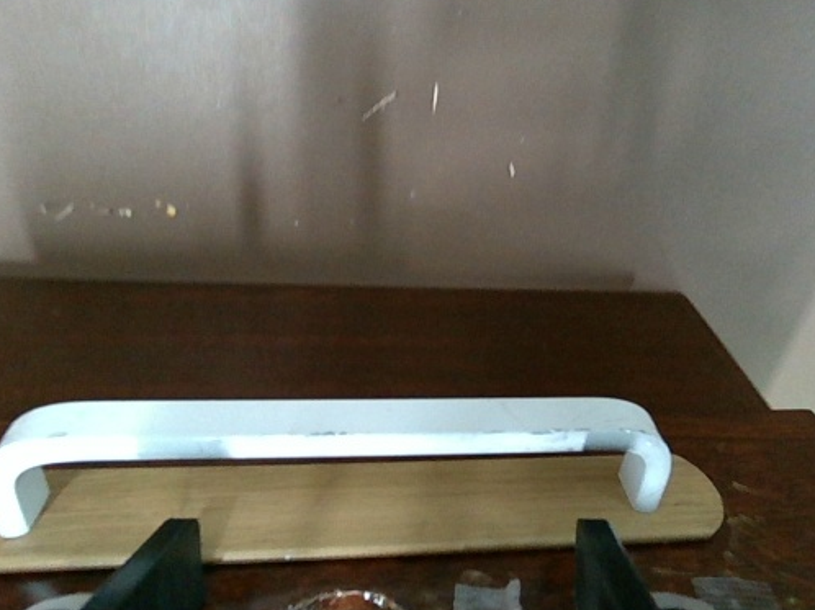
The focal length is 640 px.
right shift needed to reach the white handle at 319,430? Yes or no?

No.

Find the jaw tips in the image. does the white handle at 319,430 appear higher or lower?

Higher.

